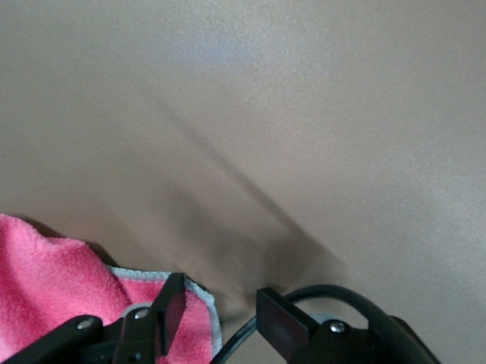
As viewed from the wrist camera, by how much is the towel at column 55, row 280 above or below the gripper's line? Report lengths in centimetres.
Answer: 1.3 cm up
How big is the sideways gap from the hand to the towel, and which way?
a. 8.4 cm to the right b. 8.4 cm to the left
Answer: b
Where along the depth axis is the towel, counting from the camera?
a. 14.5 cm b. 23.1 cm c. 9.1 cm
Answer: a
